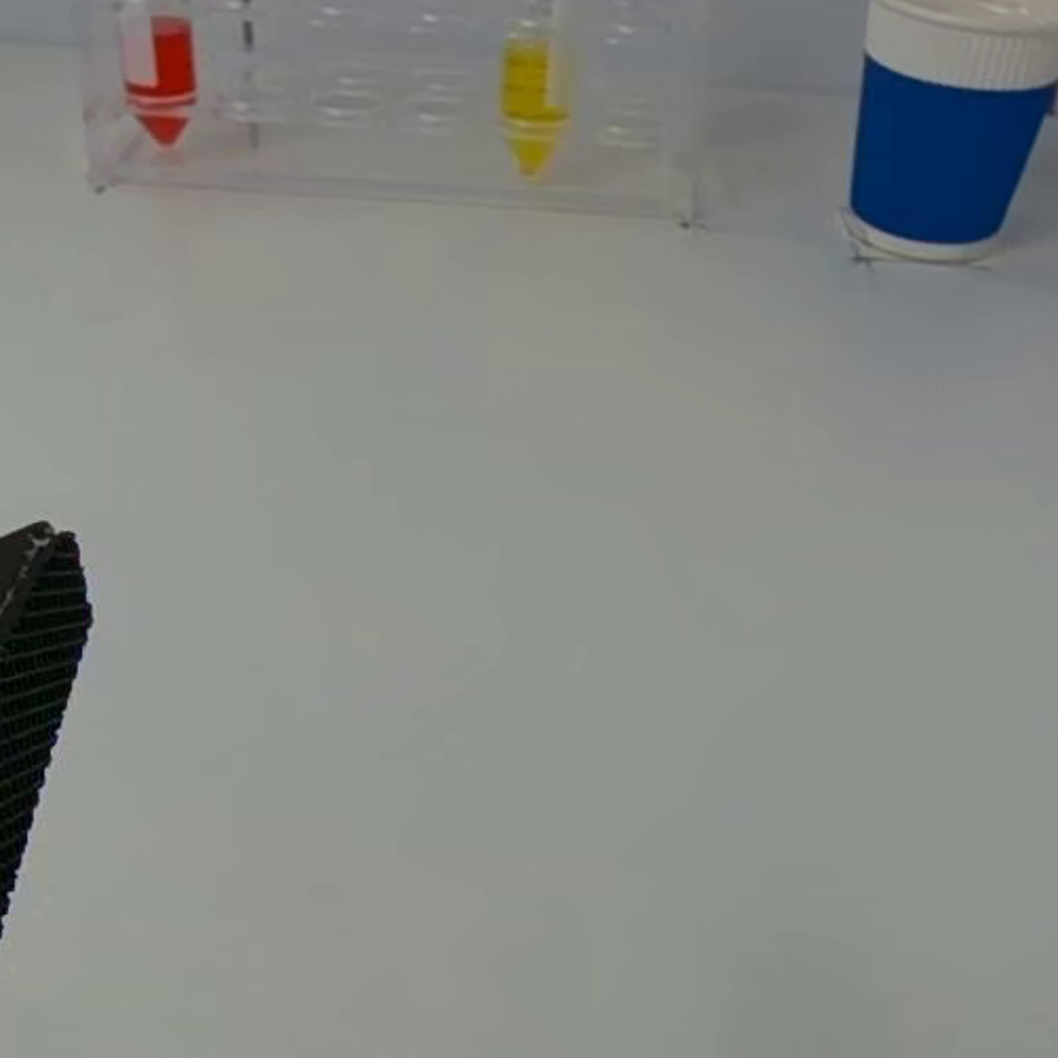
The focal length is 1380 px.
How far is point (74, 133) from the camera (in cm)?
57.5
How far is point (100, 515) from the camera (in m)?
0.359
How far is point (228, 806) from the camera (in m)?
0.282
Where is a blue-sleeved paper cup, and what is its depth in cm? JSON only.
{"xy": [978, 28], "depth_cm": 45.6}
